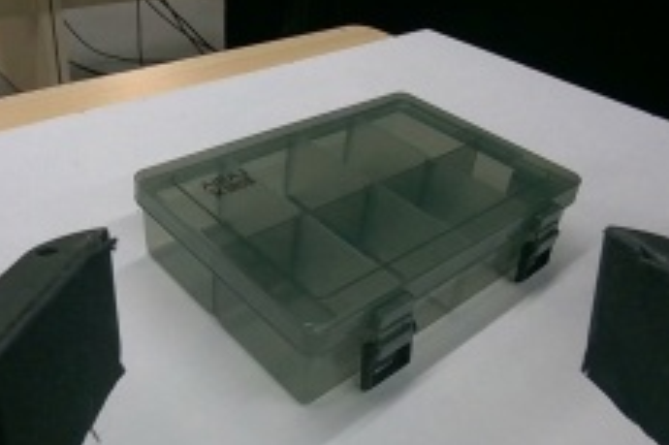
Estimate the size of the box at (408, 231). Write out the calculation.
Physical size ≈ 20.9 cm
Edge pixels: (196, 296), (578, 180)
Apparent size = sqrt((578 - 196)^2 + (296 - 180)^2) = 399 px
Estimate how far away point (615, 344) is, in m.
0.095
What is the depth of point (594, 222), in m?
0.394
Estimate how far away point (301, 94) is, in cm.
51.6
